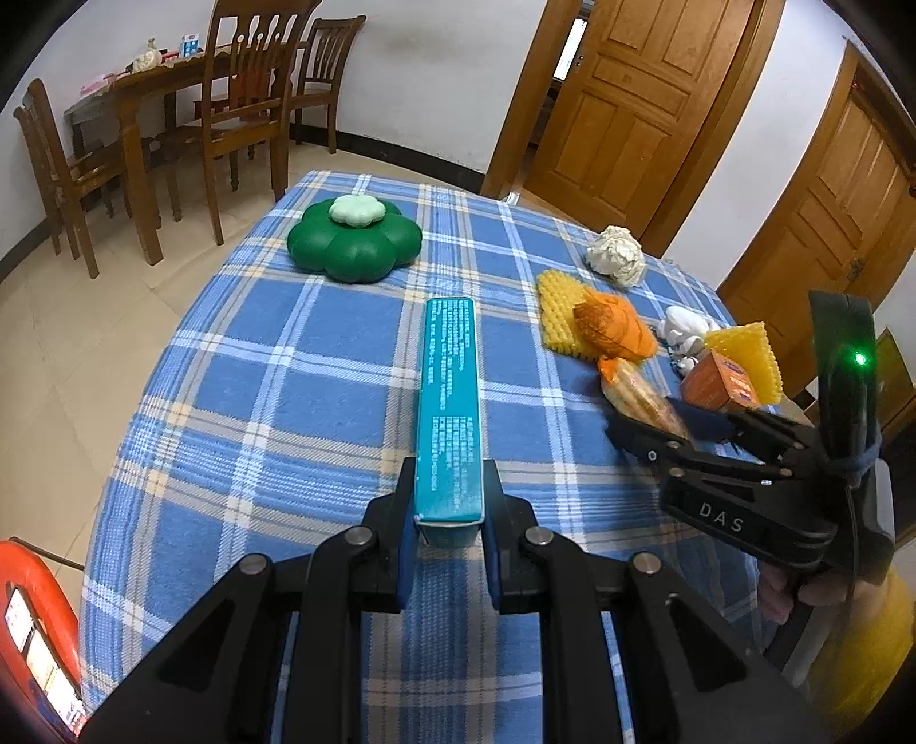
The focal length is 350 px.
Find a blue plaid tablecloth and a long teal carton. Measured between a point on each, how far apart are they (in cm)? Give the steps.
Blue plaid tablecloth: at (275, 367), depth ~ 16.9 cm
Long teal carton: at (448, 401), depth ~ 11.1 cm
Gap across the image ~ 9.3 cm
Depth gap = 16.9 - 11.1 = 5.8 cm
Distance = sqrt(gap across the image**2 + depth gap**2) = sqrt(9.3**2 + 5.8**2) = 11.0 cm
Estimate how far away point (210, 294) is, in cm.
18.6
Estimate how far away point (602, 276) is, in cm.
31.4
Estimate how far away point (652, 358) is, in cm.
25.5
